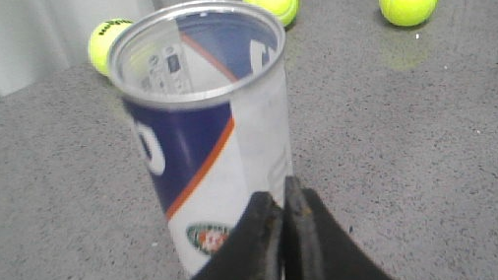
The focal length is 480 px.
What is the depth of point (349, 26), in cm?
59.3
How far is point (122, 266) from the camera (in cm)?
36.8
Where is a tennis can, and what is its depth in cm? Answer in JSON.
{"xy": [198, 67], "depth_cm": 24.5}
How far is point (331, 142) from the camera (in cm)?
44.3
